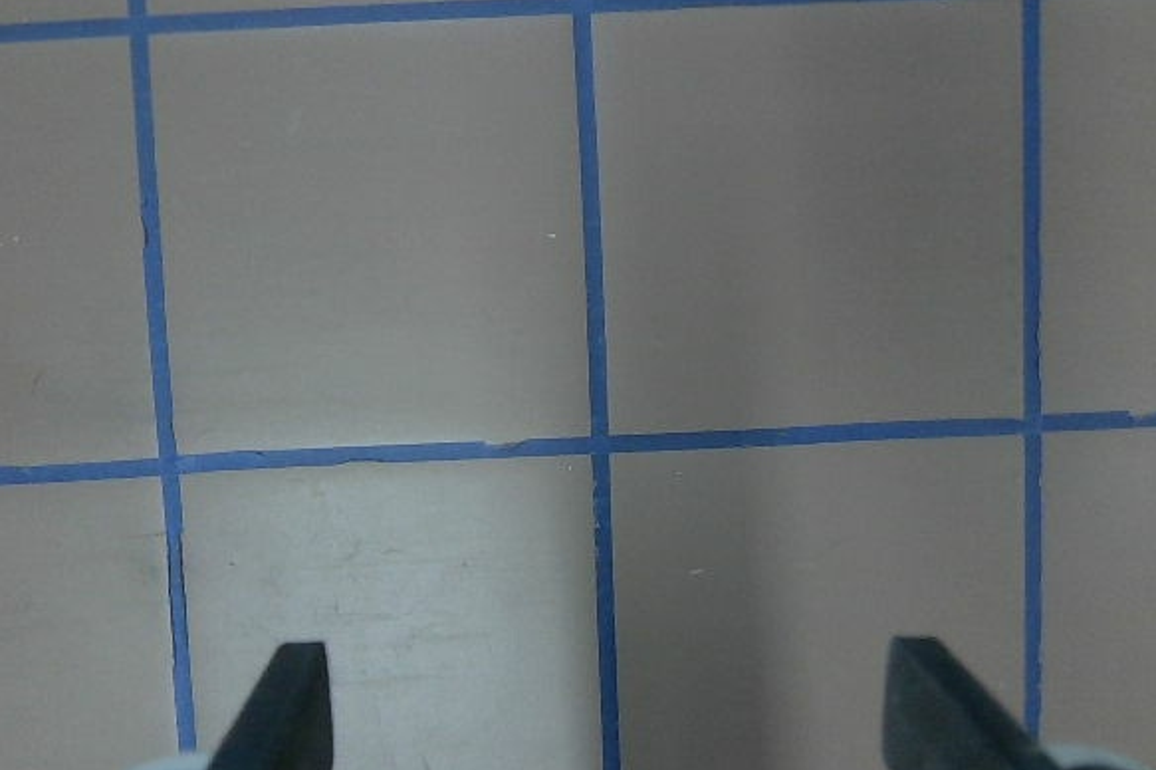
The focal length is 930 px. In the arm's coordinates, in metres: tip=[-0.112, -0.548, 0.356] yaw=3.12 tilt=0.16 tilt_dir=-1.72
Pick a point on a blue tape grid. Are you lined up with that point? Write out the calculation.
Blue tape grid: at (587, 2)
Where the gripper would land: (562, 475)
Error right in the image ≈ 0.016 m
Error up in the image ≈ 0.252 m
Image right, in the arm's axes = (cos(yaw), sin(yaw)) = (cos(3.12), sin(3.12)) = (-1.000, 0.022)
Image up, in the arm's axes = (-sin(yaw), cos(yaw)) = (-0.022, -1.000)
Move = error right × image right + error up × image up = 0.016 × (-1.000, 0.022) + 0.252 × (-0.022, -1.000) = (-0.022, -0.252) m
Goal = tip + move = (-0.112, -0.548) + (-0.022, -0.252) = (-0.134, -0.800) m
Length of the move = √((-0.022)² + (-0.252)²) = 0.253 m
Lined up (within 0.02 m)? 0.253 ≥ 0.02, so no
